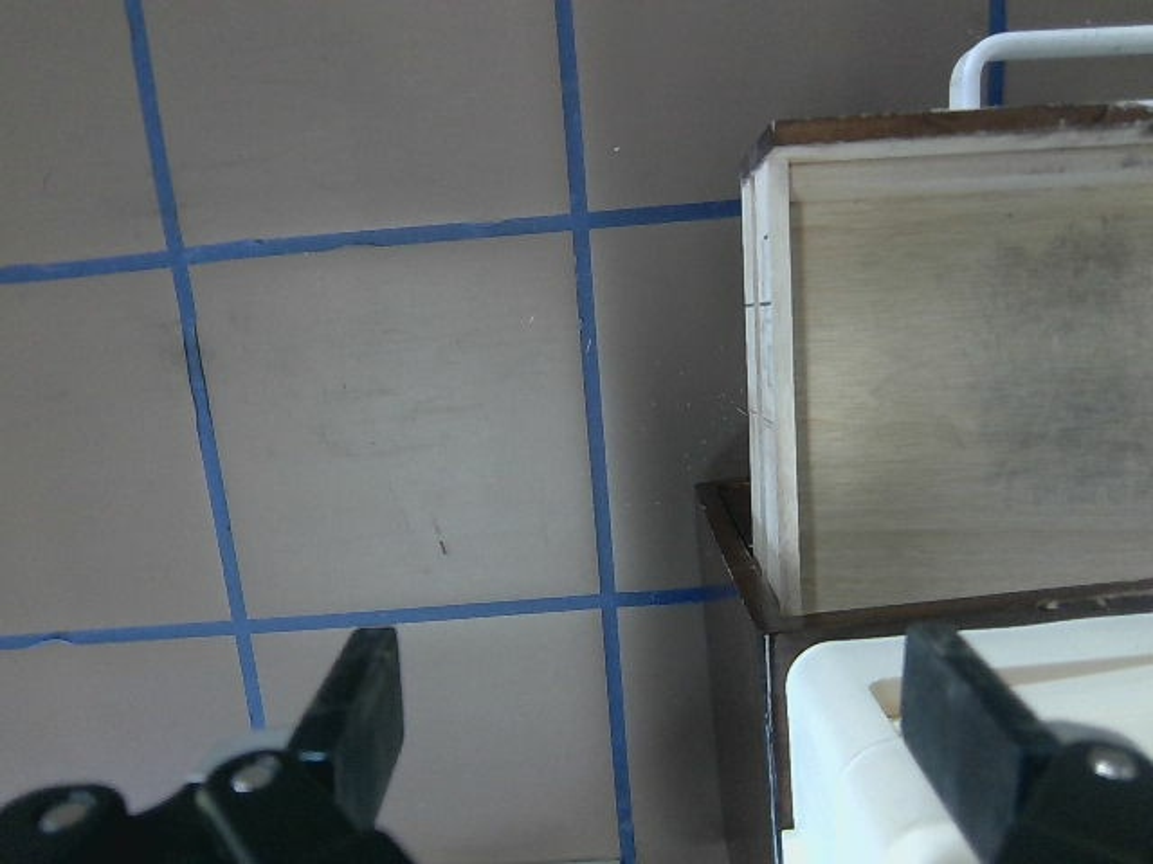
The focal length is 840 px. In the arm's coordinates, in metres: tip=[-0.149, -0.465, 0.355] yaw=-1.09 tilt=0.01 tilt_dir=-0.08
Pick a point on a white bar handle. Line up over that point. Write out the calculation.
White bar handle: at (1087, 40)
Going straight down, the gripper lands at: (620, 379)
Offset right in the picture ≈ 0.187 m
Offset up in the picture ≈ 0.153 m
Picture right, in the arm's axes = (cos(yaw), sin(yaw)) = (cos(-1.09), sin(-1.09)) = (0.462, -0.887)
Picture up, in the arm's axes = (-sin(yaw), cos(yaw)) = (0.887, 0.462)
Move = offset right · picture right + offset up · picture up = 0.187 · (0.462, -0.887) + 0.153 · (0.887, 0.462) = (0.222, -0.095) m
New position = tip + move = (-0.149, -0.465) + (0.222, -0.095) = (0.073, -0.560) m
Distance to move = √(0.222² + (-0.095)²) = 0.241 m
Lined up to begin with (within 0.02 m)? 0.241 ≥ 0.02, so no
